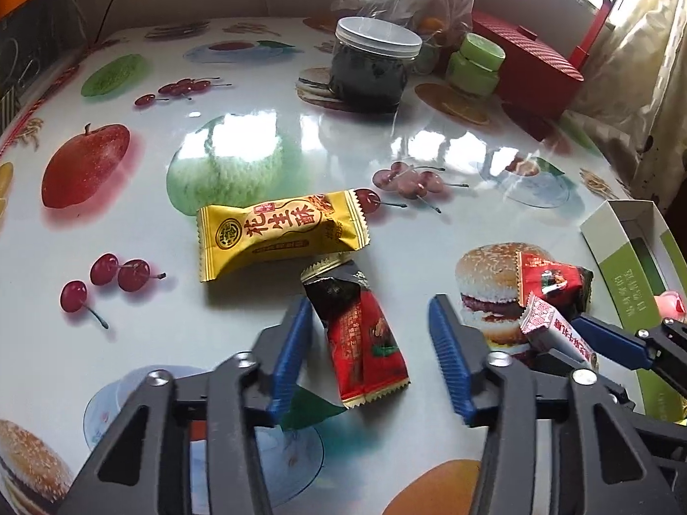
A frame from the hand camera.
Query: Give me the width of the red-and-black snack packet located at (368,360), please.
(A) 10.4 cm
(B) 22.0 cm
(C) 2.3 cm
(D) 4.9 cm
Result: C
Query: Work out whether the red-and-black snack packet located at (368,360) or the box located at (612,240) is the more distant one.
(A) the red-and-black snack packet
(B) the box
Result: B
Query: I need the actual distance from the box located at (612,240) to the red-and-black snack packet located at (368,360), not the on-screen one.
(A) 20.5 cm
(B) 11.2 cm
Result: A
